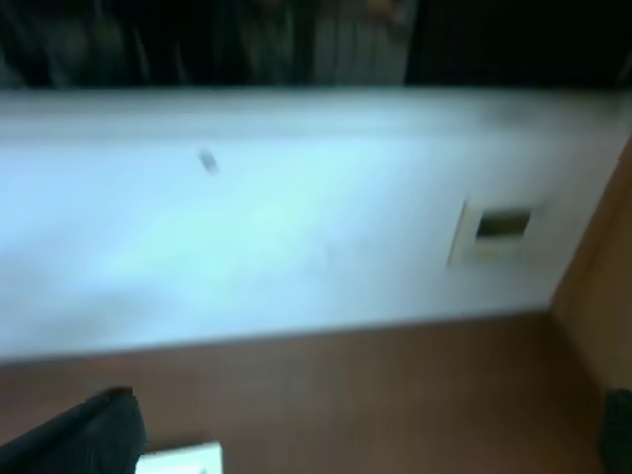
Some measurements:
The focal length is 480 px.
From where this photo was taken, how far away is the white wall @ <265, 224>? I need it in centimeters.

64.8

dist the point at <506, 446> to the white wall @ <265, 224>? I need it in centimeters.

45.9

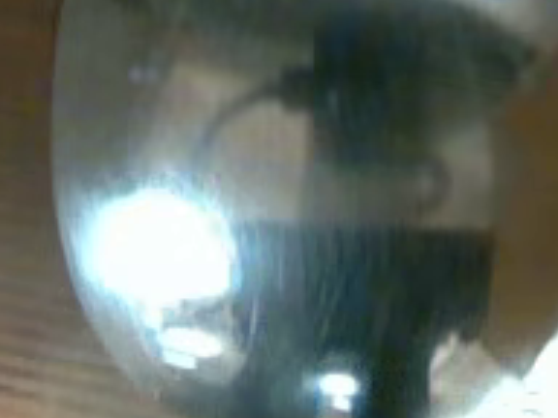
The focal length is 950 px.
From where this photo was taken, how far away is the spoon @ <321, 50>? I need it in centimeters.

7.6

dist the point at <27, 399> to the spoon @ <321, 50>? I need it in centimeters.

5.1

